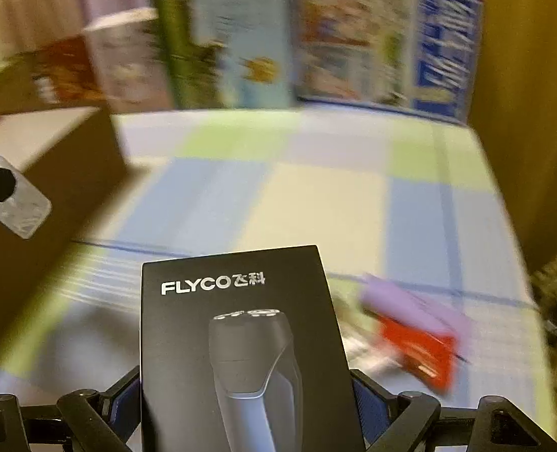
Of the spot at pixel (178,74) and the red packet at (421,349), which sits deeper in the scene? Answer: The spot at pixel (178,74)
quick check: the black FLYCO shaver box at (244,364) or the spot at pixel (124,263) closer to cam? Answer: The black FLYCO shaver box at (244,364)
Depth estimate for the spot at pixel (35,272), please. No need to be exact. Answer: Approx. 338 mm
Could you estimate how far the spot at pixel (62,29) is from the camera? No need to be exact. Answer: Approx. 1414 mm
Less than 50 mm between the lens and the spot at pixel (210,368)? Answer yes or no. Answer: No
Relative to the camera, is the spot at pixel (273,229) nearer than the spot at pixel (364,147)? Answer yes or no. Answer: Yes
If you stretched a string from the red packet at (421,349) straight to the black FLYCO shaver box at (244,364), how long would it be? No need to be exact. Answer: Approx. 188 mm
